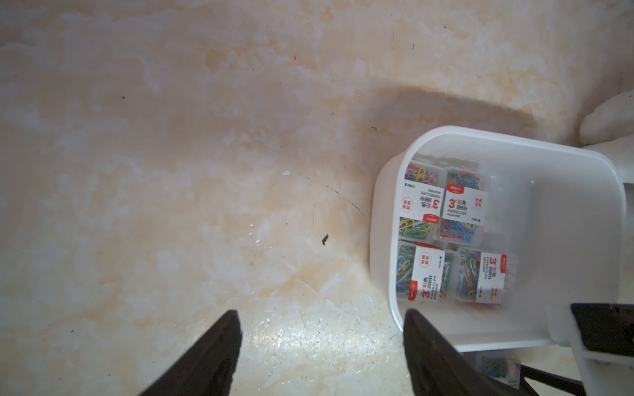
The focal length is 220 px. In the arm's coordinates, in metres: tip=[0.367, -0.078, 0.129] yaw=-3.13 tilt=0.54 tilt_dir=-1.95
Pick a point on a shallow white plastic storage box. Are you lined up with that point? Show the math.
Shallow white plastic storage box: pixel (555, 207)
Spot straight below the gripper: (291, 257)
Error right in the picture ≈ 0.310 m
Error up in the picture ≈ 0.043 m
Picture right, in the arm's axes = (cos(yaw), sin(yaw)) = (cos(-3.13), sin(-3.13)) = (-1.000, -0.012)
Picture up, in the arm's axes = (-sin(yaw), cos(yaw)) = (0.012, -1.000)
Move = error right × picture right + error up × picture up = 0.310 × (-1.000, -0.012) + 0.043 × (0.012, -1.000) = (-0.309, -0.047) m
Goal = tip + move = (0.367, -0.078) + (-0.309, -0.047) = (0.058, -0.125) m
Distance to move = √((-0.309)² + (-0.047)²) = 0.313 m
Lined up (within 0.02 m)? 0.313 ≥ 0.02, so no
